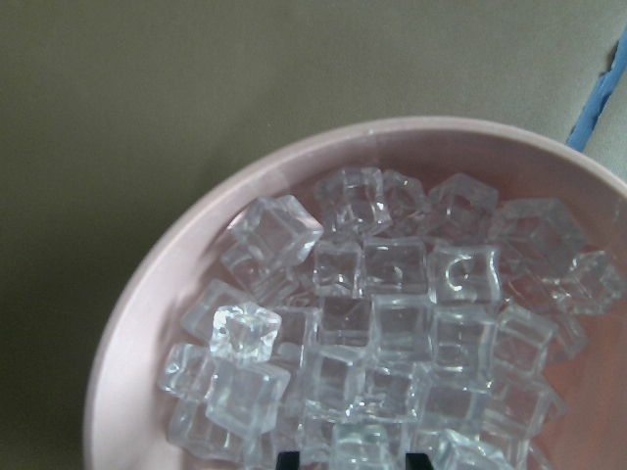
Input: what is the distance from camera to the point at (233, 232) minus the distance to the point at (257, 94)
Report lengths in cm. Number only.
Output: -4.8
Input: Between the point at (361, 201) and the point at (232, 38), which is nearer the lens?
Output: point at (361, 201)
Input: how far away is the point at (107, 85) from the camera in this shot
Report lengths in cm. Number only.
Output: 21.2
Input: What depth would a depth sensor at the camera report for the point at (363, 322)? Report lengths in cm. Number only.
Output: 17.5
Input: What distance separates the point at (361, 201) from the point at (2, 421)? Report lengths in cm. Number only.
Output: 21.8
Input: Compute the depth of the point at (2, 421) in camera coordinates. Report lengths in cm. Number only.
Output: 23.2
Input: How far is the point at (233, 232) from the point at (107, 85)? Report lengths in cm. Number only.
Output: 10.5
